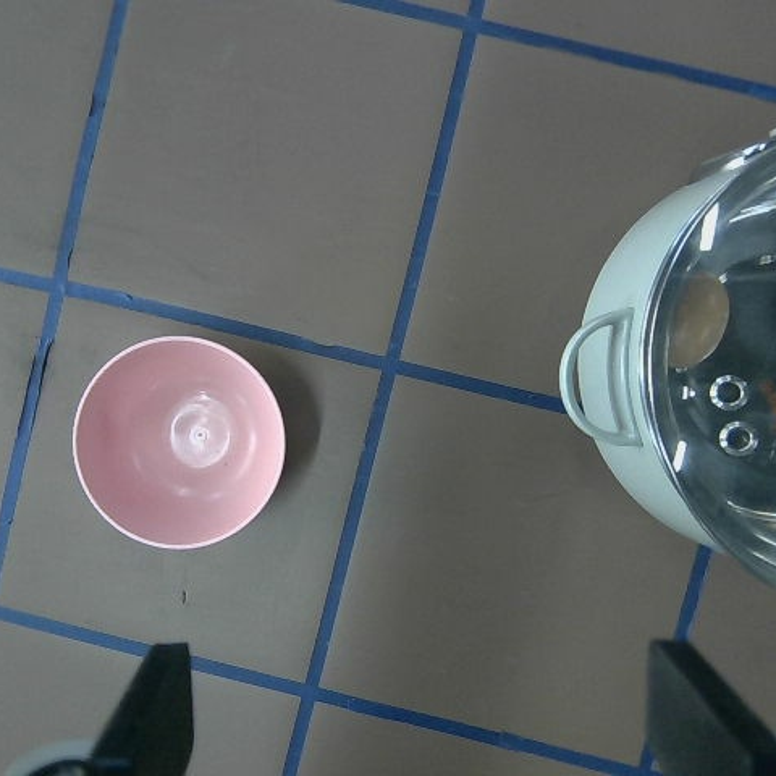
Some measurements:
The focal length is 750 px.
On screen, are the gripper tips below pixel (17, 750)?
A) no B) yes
A
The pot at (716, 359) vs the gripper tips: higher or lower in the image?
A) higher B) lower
A
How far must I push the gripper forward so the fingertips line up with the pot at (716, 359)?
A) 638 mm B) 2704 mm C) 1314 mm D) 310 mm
D
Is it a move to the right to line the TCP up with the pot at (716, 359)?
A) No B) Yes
B
